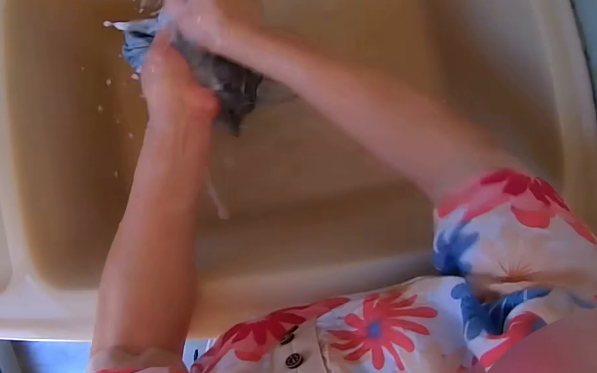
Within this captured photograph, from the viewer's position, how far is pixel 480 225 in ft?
0.700

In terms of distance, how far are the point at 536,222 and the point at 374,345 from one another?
0.381ft

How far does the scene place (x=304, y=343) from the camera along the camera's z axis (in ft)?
0.806

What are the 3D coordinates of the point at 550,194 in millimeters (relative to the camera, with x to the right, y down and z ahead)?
(158, 6, 216)

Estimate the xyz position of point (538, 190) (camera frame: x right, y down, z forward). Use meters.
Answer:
(0.150, 0.003, 0.219)

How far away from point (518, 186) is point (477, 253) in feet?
0.165

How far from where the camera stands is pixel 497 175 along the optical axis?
0.229m

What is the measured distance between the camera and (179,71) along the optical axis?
1.067 ft

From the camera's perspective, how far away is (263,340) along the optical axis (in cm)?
28.9

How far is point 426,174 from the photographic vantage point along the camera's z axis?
284 millimetres

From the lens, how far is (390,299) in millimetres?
249

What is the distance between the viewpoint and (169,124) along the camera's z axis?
0.315 m

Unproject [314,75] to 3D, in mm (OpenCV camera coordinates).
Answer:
(14, -87, 311)

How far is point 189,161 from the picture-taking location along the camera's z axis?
1.058ft
